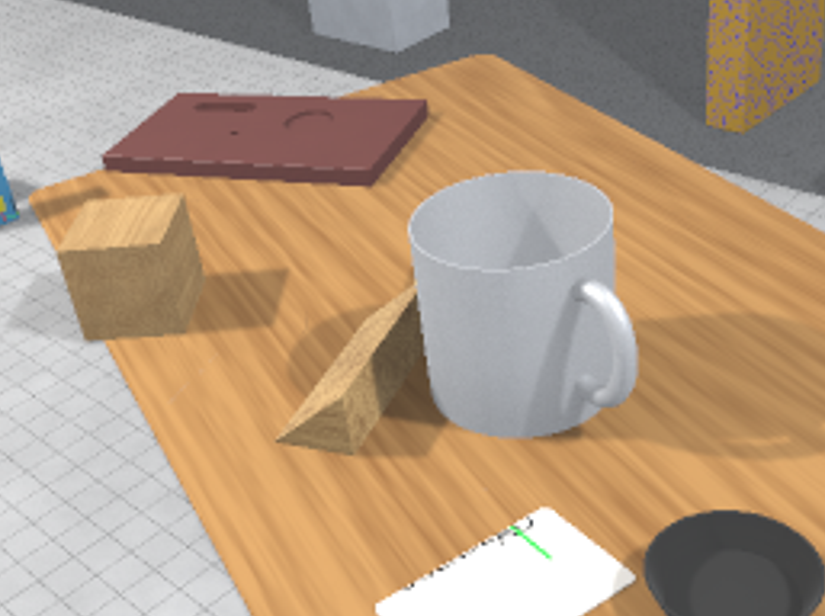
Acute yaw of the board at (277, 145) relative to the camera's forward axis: 65 deg
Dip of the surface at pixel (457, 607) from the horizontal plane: 0 deg
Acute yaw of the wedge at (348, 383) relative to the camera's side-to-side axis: 68 deg
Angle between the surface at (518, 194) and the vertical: 0 deg
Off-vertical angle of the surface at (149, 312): 0 deg
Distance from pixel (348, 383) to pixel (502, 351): 71 millimeters
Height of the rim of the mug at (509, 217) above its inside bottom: 78 millimeters
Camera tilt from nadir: 58 deg
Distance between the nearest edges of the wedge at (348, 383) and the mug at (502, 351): 12 millimeters
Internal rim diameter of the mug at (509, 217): 86 millimeters
